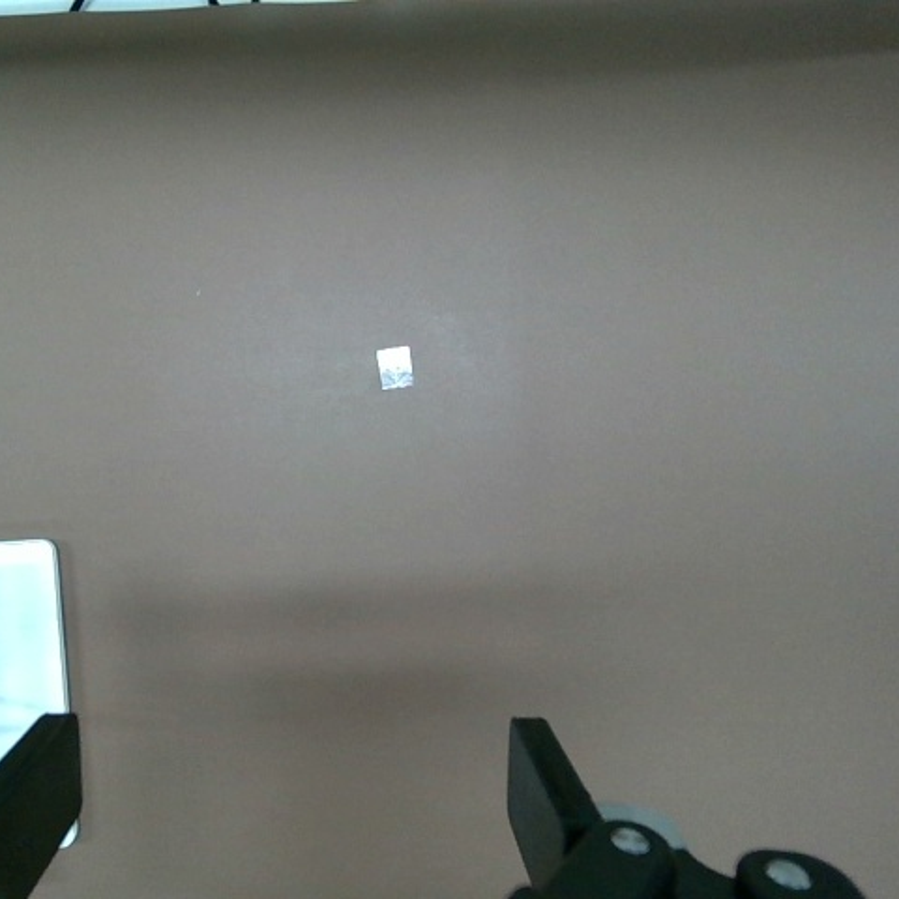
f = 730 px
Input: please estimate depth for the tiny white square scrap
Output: 55.6 cm.
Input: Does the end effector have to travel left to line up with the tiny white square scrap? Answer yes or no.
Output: No.
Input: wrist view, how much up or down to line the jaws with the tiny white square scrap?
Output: 10.1 cm up.
